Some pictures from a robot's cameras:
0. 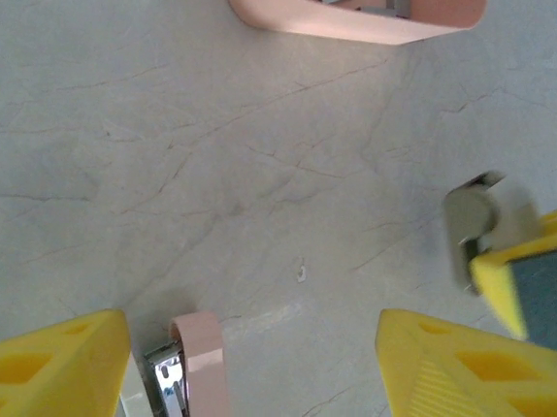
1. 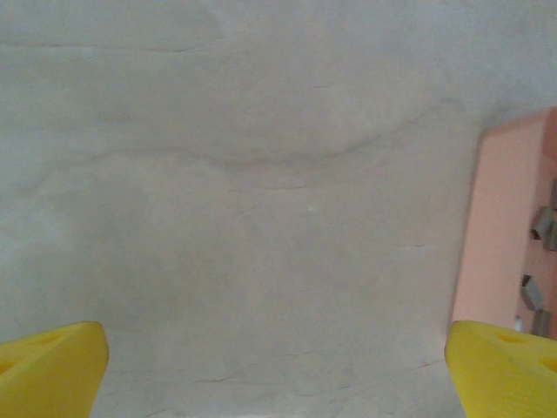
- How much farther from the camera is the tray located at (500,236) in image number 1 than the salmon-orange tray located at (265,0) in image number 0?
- 6.4 cm.
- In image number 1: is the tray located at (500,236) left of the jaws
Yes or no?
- No.
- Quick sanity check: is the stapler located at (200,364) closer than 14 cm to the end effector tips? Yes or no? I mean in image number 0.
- Yes.
